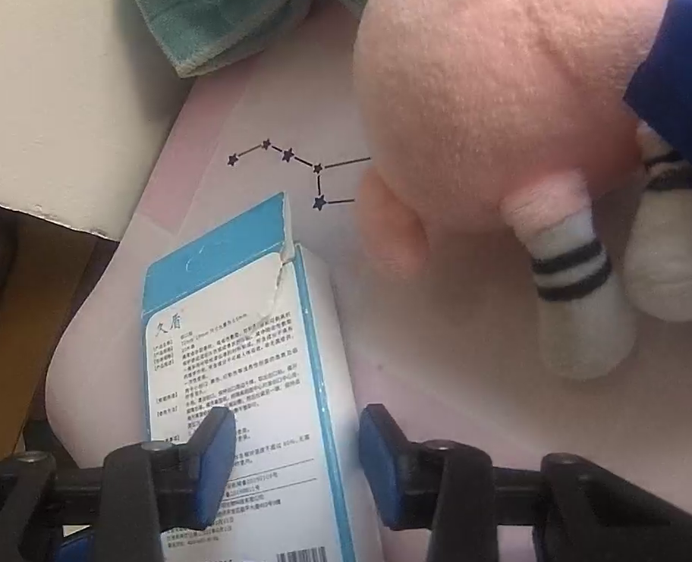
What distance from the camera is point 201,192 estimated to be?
0.245 m

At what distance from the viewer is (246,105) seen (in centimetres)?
24.1

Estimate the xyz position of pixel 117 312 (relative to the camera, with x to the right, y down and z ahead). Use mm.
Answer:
(-107, 15, 253)

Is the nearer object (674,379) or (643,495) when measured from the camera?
(643,495)

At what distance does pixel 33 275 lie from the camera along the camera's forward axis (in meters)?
0.403

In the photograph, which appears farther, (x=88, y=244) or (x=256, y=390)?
(x=88, y=244)

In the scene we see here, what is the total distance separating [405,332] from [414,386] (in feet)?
0.058

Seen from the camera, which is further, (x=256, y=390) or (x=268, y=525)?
(x=256, y=390)

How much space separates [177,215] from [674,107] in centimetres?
21.1

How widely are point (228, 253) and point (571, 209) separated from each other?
105mm

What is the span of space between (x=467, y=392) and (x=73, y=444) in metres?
0.195

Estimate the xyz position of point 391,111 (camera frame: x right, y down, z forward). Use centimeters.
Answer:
(1.1, -4.1, 13.3)

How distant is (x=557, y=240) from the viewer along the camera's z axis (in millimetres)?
122

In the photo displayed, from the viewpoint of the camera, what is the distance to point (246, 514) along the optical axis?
0.445 ft

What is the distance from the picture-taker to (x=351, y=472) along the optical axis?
0.452ft

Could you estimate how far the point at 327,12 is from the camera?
0.228 meters

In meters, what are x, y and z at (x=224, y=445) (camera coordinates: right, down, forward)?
(-0.027, 0.037, 0.121)

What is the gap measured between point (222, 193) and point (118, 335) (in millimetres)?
83

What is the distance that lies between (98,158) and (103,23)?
6.8cm

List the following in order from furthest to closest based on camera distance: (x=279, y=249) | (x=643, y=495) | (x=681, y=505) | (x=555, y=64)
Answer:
(x=279, y=249) → (x=681, y=505) → (x=555, y=64) → (x=643, y=495)

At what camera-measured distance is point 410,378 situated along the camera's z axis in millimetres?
178

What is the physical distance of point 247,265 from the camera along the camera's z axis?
0.170 meters

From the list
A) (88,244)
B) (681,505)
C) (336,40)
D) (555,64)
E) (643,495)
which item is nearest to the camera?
(643,495)
